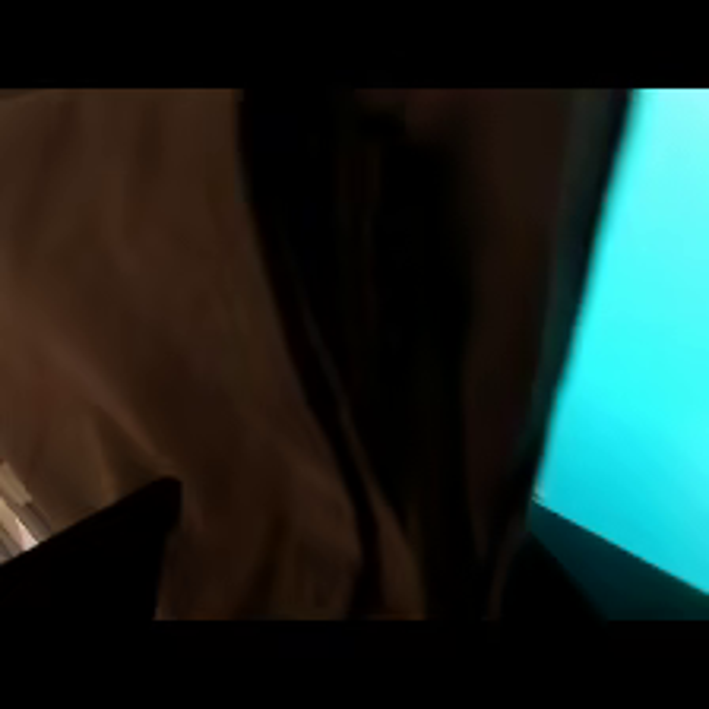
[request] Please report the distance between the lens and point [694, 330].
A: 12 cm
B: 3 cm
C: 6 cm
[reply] A: 12 cm
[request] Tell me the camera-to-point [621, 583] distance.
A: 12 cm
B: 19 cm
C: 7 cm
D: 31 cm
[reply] A: 12 cm
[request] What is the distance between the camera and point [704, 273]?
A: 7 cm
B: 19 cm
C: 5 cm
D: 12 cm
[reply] D: 12 cm
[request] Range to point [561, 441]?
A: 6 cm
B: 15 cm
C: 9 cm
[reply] B: 15 cm
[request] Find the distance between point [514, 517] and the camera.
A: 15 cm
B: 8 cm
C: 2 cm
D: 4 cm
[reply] A: 15 cm
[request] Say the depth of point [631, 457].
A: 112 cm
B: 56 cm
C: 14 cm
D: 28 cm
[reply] C: 14 cm
